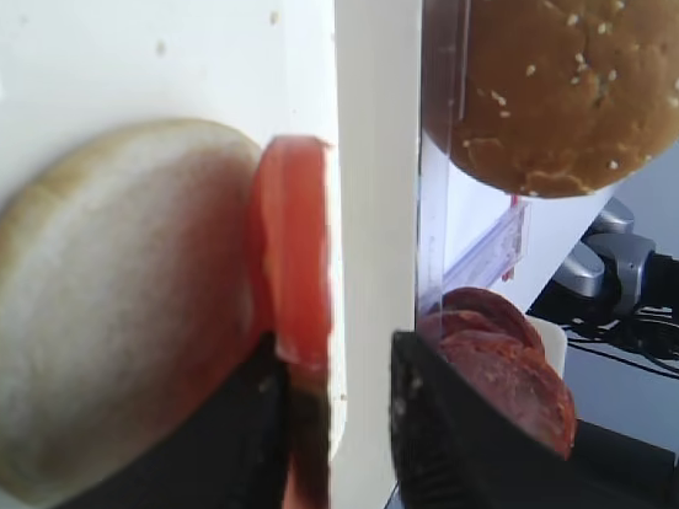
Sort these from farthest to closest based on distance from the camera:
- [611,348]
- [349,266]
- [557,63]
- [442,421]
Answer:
[611,348] → [349,266] → [557,63] → [442,421]

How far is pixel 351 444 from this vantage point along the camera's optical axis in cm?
23.7

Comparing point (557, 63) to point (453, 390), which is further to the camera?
point (557, 63)

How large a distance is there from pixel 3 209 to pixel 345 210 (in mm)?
111

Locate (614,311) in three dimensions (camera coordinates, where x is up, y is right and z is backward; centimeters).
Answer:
(-8.8, 42.5, -94.1)

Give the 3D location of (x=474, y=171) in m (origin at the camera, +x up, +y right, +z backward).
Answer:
(0.028, 0.045, -0.200)

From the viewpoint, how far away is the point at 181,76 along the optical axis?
12.9cm

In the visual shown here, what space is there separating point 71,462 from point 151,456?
5.2 cm

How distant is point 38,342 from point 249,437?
4.7cm

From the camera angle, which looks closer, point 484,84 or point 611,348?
point 484,84

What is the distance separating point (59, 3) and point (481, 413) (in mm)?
97

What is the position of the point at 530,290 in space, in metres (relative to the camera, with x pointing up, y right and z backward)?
(-0.026, 0.140, -0.444)

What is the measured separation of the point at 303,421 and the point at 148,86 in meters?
0.073

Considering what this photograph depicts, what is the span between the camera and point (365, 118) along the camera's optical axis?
0.592 feet

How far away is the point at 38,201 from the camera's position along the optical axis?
10.1 centimetres

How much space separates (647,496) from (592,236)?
637 millimetres

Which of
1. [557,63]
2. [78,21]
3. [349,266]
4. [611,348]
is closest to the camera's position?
[78,21]

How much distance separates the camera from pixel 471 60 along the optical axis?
0.177 m

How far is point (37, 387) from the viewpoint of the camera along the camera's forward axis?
105mm

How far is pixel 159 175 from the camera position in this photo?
4.59 inches

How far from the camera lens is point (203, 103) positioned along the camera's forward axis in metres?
0.136

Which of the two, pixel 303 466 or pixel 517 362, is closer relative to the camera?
pixel 303 466

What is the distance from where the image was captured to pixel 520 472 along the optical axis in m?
0.070
